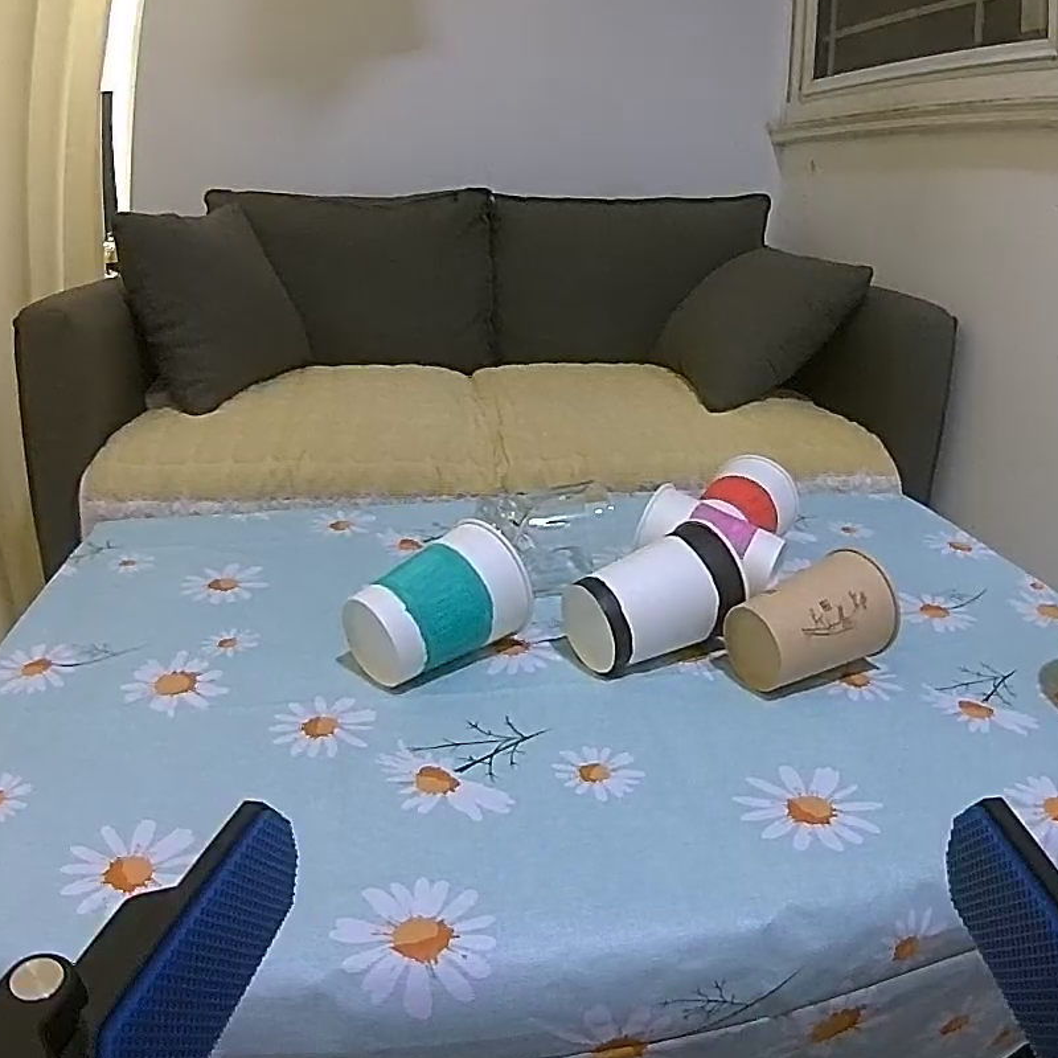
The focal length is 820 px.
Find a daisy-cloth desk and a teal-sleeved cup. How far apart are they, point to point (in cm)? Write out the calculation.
Daisy-cloth desk: pixel (492, 889), depth ≈ 30.9 cm
Teal-sleeved cup: pixel (439, 620), depth ≈ 43.2 cm
Offset in the image plane ≈ 11.3 cm
Depth offset = 43.2 − 30.9 = 12.3 cm
Straight-line distance = √(offset in the image plane² + depth offset²) = √(11.3² + 12.3²) = 16.7 cm
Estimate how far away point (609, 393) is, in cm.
125.9
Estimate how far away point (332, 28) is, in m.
1.294
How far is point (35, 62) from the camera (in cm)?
93.3
